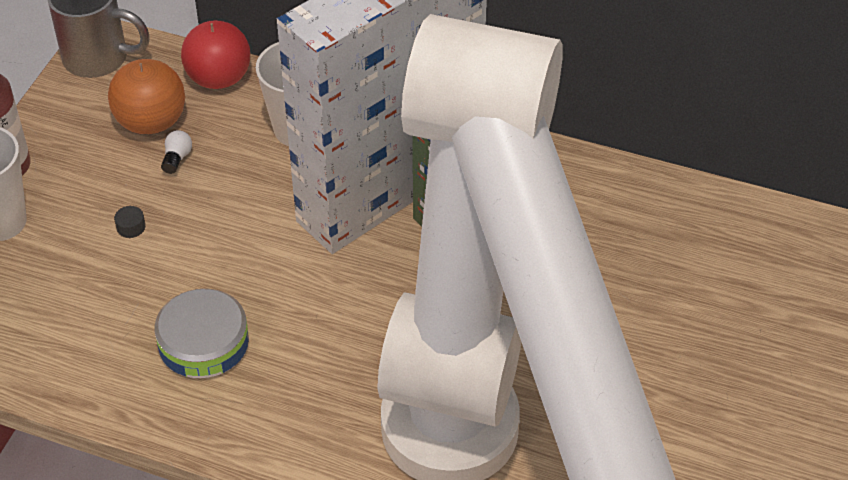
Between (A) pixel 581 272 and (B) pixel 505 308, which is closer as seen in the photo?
(A) pixel 581 272

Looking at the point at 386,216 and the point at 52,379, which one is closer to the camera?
the point at 52,379

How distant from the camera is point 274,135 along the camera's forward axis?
169.2cm

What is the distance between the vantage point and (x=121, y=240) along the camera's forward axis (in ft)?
5.244

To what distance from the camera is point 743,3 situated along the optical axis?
1.807 metres

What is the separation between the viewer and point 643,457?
1132 mm

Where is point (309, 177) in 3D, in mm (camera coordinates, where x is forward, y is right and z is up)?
(1531, -109, 59)

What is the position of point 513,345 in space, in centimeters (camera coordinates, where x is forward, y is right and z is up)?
(134.7, 7.5, -8.8)

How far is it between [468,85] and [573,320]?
7.46 inches

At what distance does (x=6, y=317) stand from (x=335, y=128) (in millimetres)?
371

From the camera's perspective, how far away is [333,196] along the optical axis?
1526 millimetres

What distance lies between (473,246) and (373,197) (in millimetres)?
326

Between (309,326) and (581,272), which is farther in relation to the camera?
(309,326)

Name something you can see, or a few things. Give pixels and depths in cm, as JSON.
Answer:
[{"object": "can", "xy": [202, 333], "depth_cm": 148.0}, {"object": "bulb", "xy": [175, 150], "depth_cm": 164.7}]

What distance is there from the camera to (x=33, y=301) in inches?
60.99

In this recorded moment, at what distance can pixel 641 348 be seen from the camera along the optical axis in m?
1.511

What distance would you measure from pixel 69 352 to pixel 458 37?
1.771 ft

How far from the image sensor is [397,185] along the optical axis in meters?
1.591
